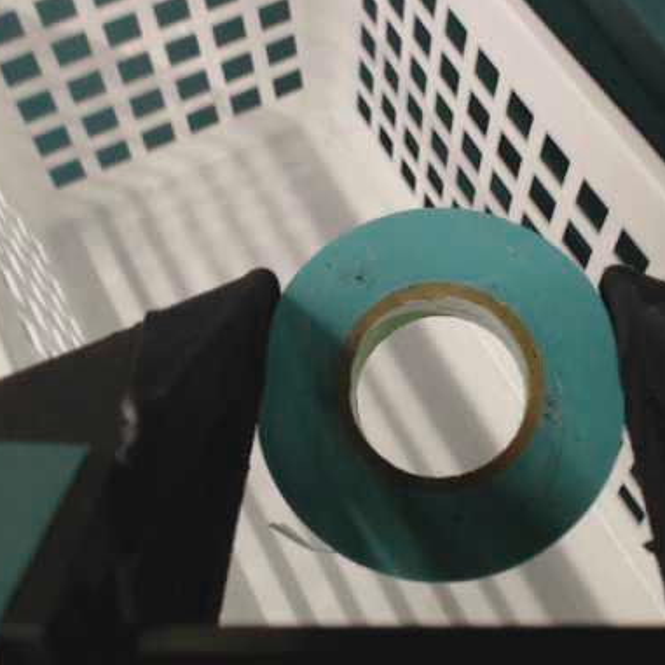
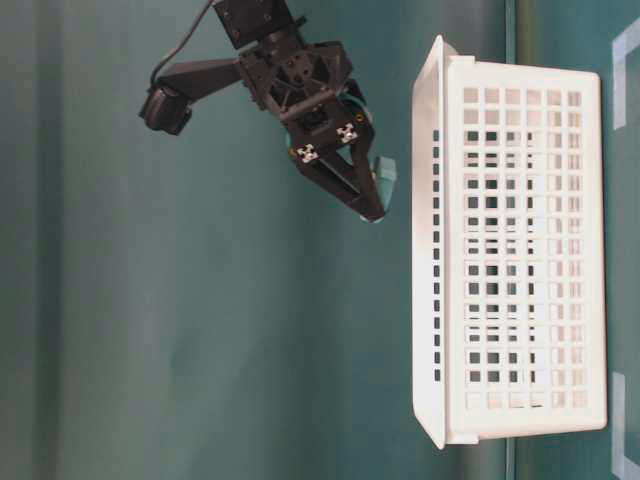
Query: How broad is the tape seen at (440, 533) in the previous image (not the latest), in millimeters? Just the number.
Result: 45
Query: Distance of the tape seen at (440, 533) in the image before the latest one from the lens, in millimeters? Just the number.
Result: 138
